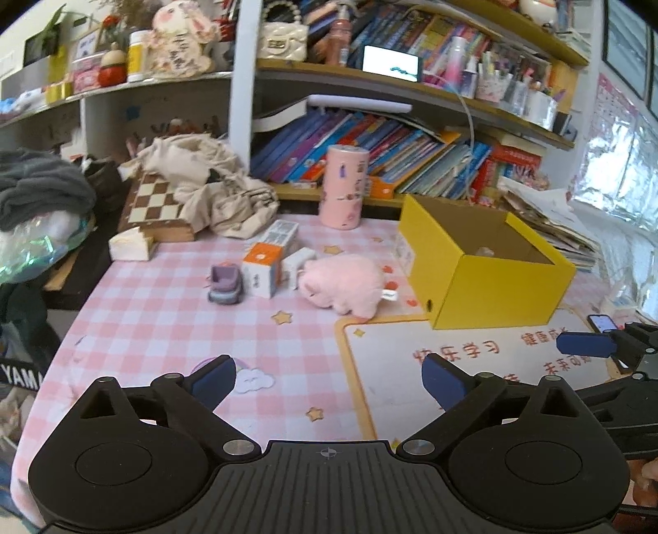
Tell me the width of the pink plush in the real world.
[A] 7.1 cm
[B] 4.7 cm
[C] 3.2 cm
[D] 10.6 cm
[A] 7.1 cm

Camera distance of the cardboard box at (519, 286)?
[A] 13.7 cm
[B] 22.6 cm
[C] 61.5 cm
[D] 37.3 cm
[D] 37.3 cm

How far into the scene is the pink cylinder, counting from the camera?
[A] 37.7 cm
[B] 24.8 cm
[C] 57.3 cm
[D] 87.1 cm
[C] 57.3 cm

